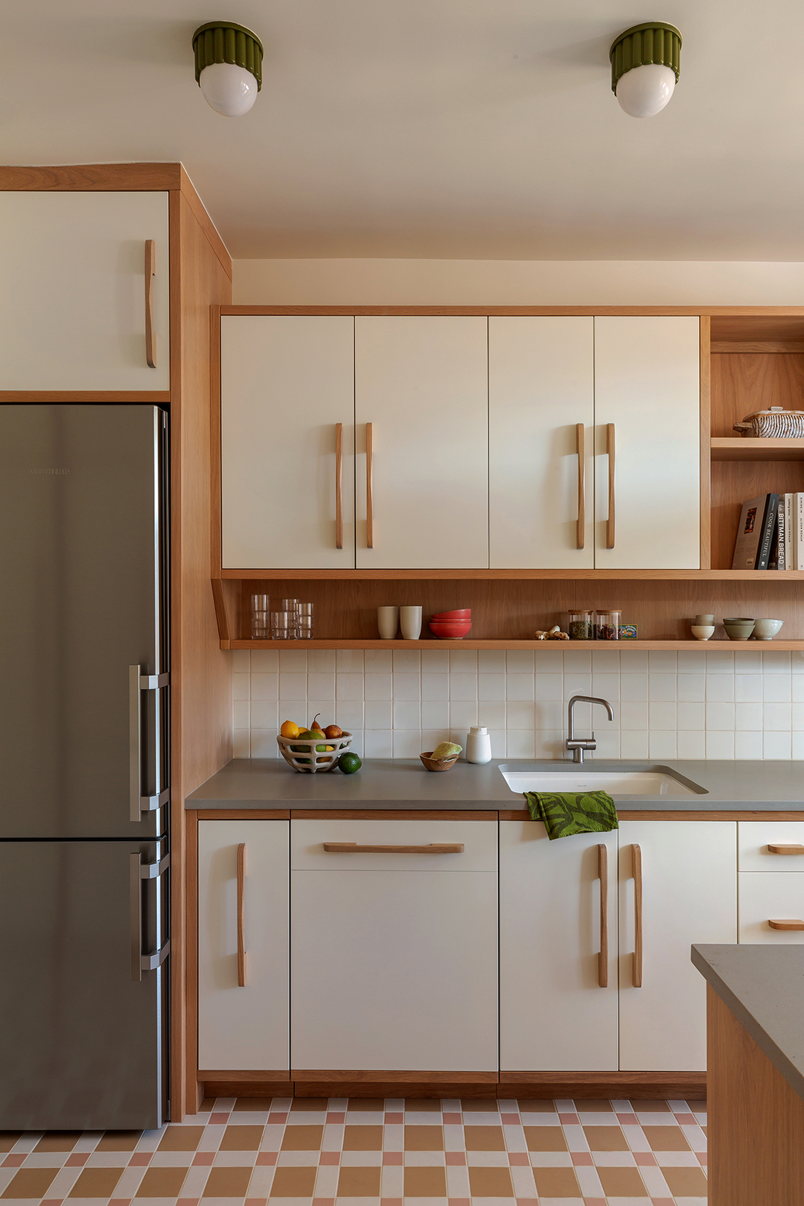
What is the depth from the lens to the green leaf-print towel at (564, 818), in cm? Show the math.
Edges: (530, 816), (617, 814)
True span across the view ≈ 24.5 cm
Span in pixels = √((617 - 530)² + (816 - 814)²) = 87 px
Focal length ≈ 770 px
Depth = focal length · true span / span in pixels = 770 · 24.5 / 87 = 216.8 cm
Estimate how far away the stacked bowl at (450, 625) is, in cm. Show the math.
Edges: (428, 625), (471, 622)
True span across the view ≈ 14.6 cm
Span in pixels = √((471 - 428)² + (625 - 622)²) = 43 px
Depth = focal length · true span / span in pixels = 770 · 14.6 / 43 = 261.4 cm
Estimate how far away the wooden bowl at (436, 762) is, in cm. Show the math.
Edges: (419, 756), (457, 761)
True span across the view ≈ 12.7 cm
Span in pixels = √((457 - 419)² + (761 - 756)²) = 38 px
Depth = focal length · true span / span in pixels = 770 · 12.7 / 38 = 257.3 cm
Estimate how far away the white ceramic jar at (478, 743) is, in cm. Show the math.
Edges: (478, 726), (478, 764)
True span across the view ≈ 12.9 cm
Span in pixels = 764 - 726 = 38 px
Depth = focal length · true span / span in pixels = 770 · 12.9 / 38 = 261.4 cm
